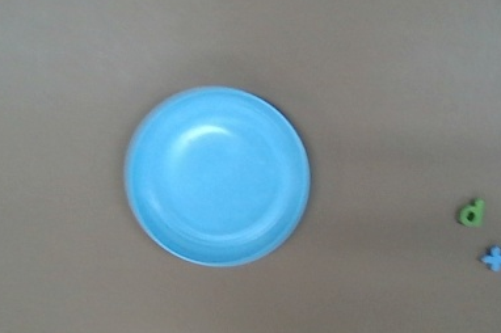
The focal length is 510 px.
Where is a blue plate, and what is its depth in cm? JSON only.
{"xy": [217, 176], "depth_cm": 58.1}
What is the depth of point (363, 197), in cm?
59.3
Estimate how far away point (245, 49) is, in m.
0.56
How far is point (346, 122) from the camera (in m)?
0.58
